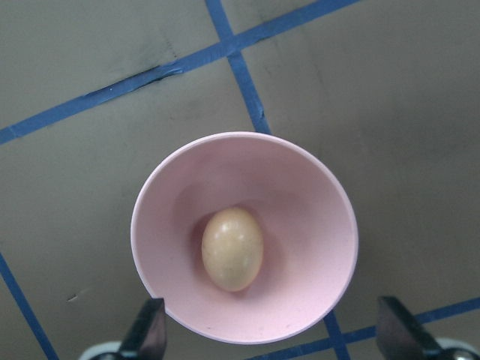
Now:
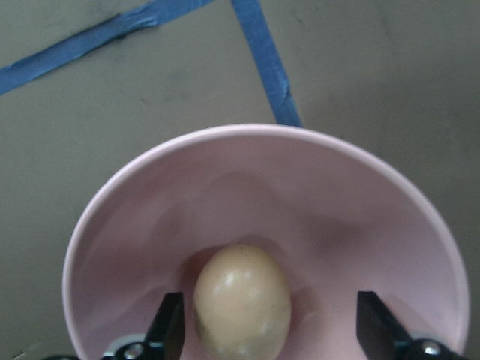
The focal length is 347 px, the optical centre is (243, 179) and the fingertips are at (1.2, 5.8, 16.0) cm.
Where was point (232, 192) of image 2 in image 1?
[227, 176]
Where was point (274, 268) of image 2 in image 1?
[252, 220]
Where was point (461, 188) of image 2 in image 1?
[370, 176]
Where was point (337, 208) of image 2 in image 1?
[291, 185]
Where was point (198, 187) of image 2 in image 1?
[206, 172]
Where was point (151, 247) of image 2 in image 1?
[177, 212]
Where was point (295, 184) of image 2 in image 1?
[266, 170]
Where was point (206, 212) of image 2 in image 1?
[211, 189]
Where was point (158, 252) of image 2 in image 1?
[181, 215]
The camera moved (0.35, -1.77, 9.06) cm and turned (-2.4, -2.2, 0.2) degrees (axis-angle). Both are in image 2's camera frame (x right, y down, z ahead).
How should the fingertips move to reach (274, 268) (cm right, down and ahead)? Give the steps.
Same point in image 1: (252, 220)
Lens distortion: small
Without the rotation = (252, 220) rotated by (2.4, 2.2, -0.2) degrees = (265, 205)
Disparity in y = 205 − 268 = -63 px
Pixels from centre = 205 − 179 = 26 px
Depth = (focal length × move down − pixels from centre × move ahead) ÷ disparity = (347 × (-1.77) − 26 × 9.06) ÷ (-63) = (-614.19 − 235.56) ÷ (-63) = -849.75 ÷ (-63) = 13.5 cm
Right of the camera = (x − centre x) × depth ÷ focal length = (274 − 243) × 13.5 ÷ 347 = 1.2 cm
Down from the camera = (y − centre y) × depth ÷ focal length = (268 − 179) × 13.5 ÷ 347 = 3.5 cm
From the fingertips = (right, down, depth) − fingertips = (1.2, 3.5, 13.5) − (1.2, 5.8, 16.0) = (0.0, -2.3, -2.5) cm
Would the fingertips close on that exact spot? no
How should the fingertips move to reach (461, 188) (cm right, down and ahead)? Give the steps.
Same point in image 1: (370, 176)
Lens distortion: small
Without the rotation = (370, 176) rotated by (2.4, 2.2, -0.2) degrees = (385, 161)
Disparity in x = 385 − 461 = -76 px
Pixels from centre = 385 − 243 = 142 px
Depth = (focal length × move right − pixels from centre × move ahead) ÷ disparity = (347 × 0.35 − 142 × 9.06) ÷ (-76) = (121.45 − 1286.52) ÷ (-76) = -1165.07 ÷ (-76) = 15.3 cm
Right of the camera = (x − centre x) × depth ÷ focal length = (461 − 243) × 15.3 ÷ 347 = 9.6 cm
Down from the camera = (y − centre y) × depth ÷ focal length = (188 − 179) × 15.3 ÷ 347 = 0.4 cm
From the fingertips = (right, down, depth) − fingertips = (9.6, 0.4, 15.3) − (1.2, 5.8, 16.0) = (8.4, -5.4, -0.7) cm
Would the fingertips close on that exact spot? no
